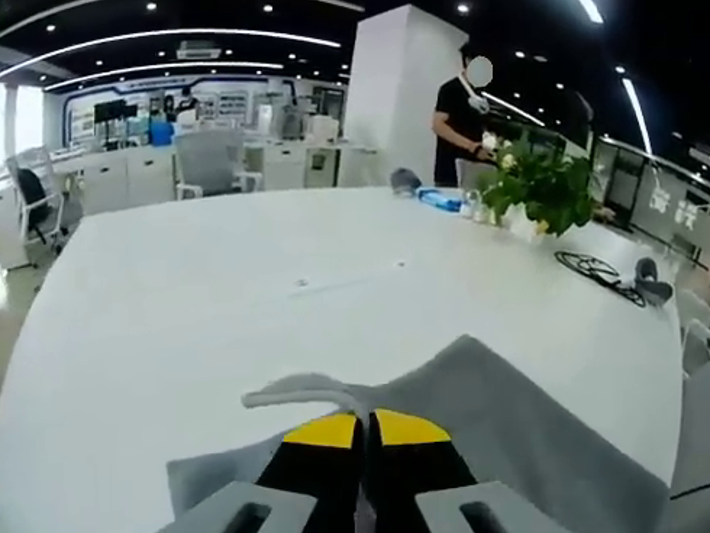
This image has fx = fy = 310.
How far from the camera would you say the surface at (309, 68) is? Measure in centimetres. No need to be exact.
The surface at (309, 68) is at a depth of 564 centimetres.
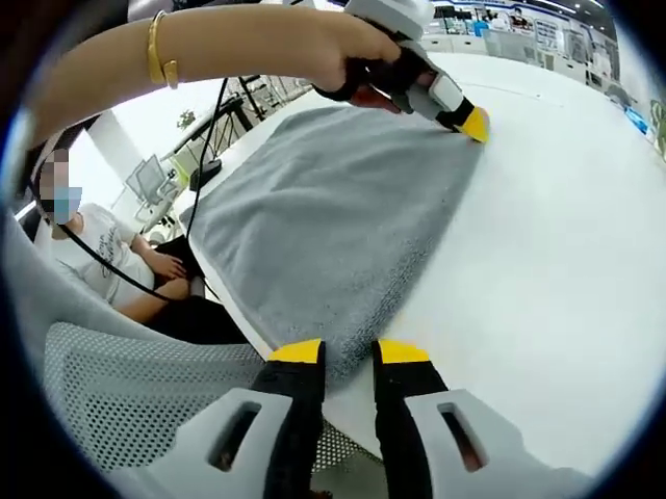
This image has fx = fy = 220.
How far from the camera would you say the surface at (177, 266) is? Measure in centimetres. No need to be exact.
The surface at (177, 266) is at a depth of 61 centimetres.
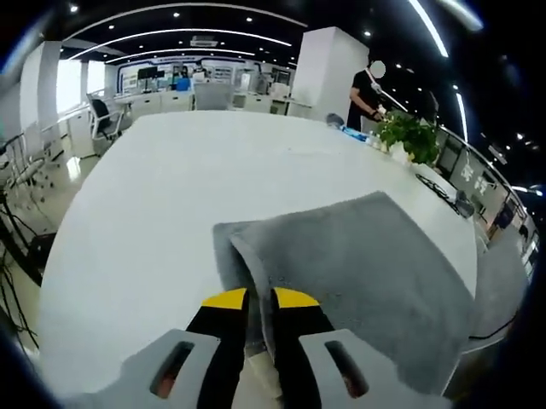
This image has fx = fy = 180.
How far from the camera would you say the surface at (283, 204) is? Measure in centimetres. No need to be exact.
The surface at (283, 204) is at a depth of 27 centimetres.
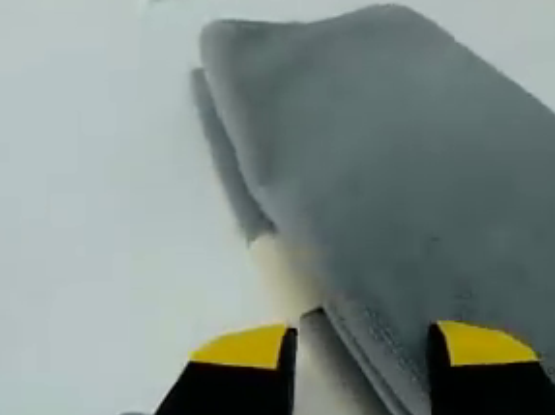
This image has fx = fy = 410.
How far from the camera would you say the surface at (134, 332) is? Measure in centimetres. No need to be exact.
The surface at (134, 332) is at a depth of 15 centimetres.
